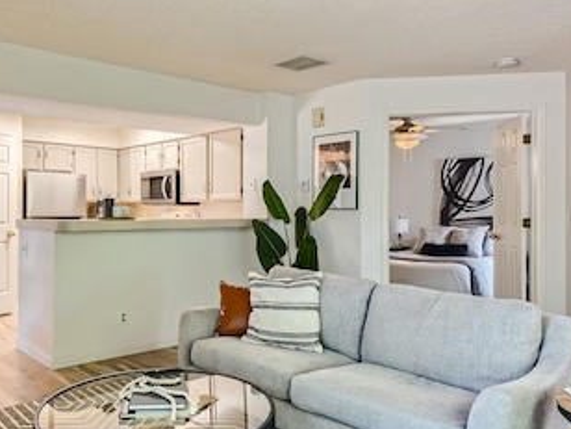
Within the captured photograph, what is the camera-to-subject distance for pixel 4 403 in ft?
9.99

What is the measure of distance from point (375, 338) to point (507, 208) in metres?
2.75

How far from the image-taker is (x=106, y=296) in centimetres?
410

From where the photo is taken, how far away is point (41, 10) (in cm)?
282

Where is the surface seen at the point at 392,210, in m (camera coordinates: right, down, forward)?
(1.43, -0.05, 8.01)

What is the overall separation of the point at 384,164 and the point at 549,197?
1290 millimetres

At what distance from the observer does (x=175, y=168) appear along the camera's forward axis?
619 centimetres

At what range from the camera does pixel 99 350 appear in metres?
4.03

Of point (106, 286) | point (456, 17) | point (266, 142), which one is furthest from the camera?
point (266, 142)

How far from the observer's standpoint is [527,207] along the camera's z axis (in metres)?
4.75

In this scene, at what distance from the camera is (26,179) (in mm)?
5739

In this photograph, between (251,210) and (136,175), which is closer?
(251,210)

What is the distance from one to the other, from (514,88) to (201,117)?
8.24 feet

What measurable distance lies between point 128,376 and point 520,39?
3.11 meters

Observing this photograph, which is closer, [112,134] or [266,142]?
[266,142]

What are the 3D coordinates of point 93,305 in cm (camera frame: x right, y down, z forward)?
(-147, 69, 401)

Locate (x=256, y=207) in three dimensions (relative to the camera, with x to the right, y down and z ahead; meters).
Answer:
(-0.30, -0.07, 5.17)

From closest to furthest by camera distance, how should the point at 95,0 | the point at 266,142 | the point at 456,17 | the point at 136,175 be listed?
the point at 95,0 → the point at 456,17 → the point at 266,142 → the point at 136,175

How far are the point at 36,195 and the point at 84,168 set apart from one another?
2.90 ft

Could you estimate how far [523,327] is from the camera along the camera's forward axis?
7.81ft

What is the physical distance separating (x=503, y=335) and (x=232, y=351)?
4.15 ft

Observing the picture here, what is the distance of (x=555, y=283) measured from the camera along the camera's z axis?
471cm

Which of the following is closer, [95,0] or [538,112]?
[95,0]
